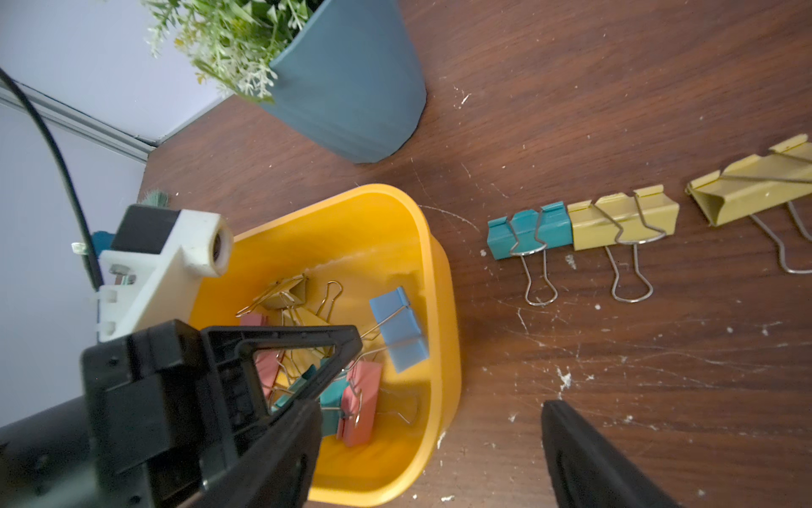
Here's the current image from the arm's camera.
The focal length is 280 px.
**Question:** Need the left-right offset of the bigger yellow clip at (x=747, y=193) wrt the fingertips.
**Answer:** Right: 16.4 centimetres.

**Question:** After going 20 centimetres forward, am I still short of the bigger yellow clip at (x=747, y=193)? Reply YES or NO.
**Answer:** NO.

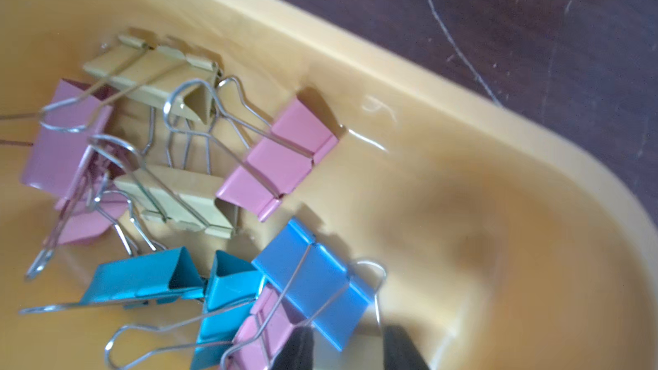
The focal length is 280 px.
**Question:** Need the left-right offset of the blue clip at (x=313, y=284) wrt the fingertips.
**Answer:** Left: 1.1 centimetres.

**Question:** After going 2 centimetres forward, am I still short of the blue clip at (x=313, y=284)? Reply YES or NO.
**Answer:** YES.

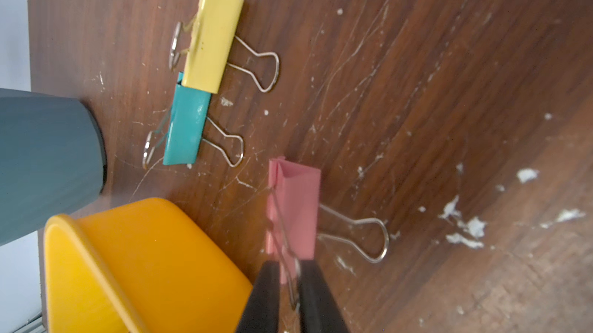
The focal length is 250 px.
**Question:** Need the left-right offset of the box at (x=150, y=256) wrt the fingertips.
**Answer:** Left: 7.1 centimetres.

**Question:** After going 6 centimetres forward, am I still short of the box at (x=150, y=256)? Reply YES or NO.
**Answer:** NO.

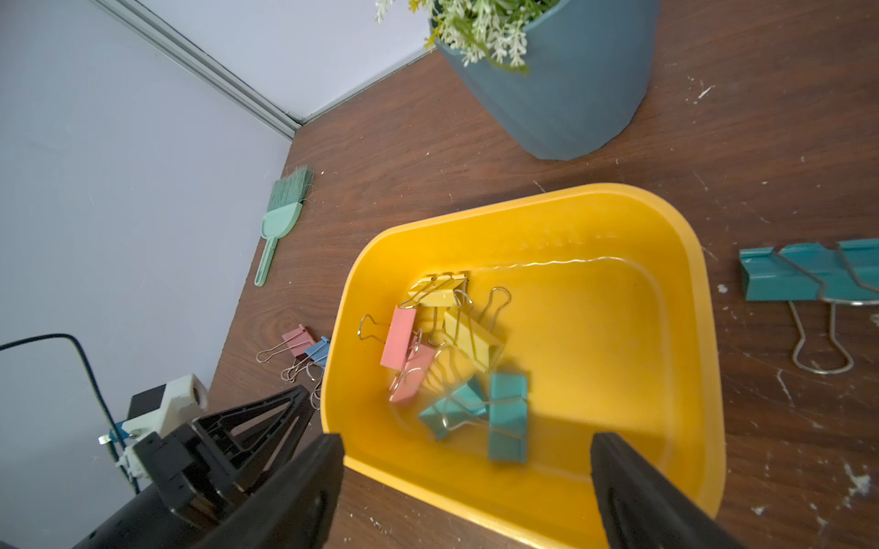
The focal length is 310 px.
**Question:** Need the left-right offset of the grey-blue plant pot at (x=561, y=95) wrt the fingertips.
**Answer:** Right: 6.3 centimetres.

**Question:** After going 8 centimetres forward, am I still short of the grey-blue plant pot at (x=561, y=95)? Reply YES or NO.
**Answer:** YES.

